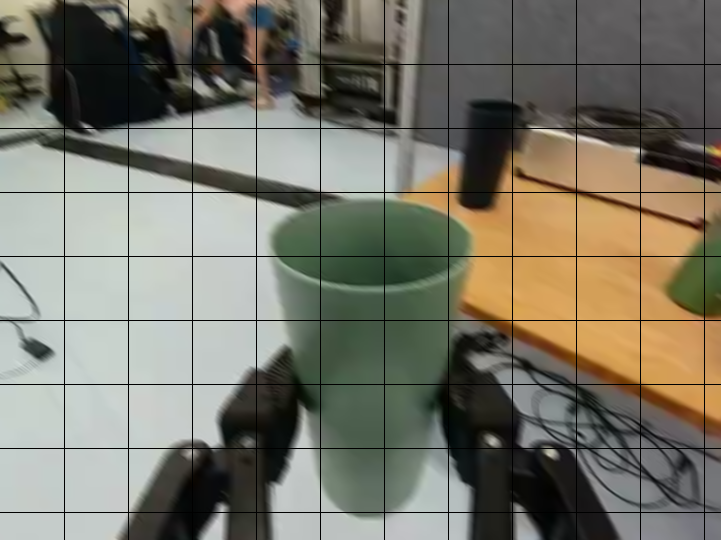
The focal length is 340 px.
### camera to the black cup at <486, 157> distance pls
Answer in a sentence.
The image puts the black cup at <486, 157> at a depth of 0.563 m.

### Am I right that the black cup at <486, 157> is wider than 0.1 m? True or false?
false

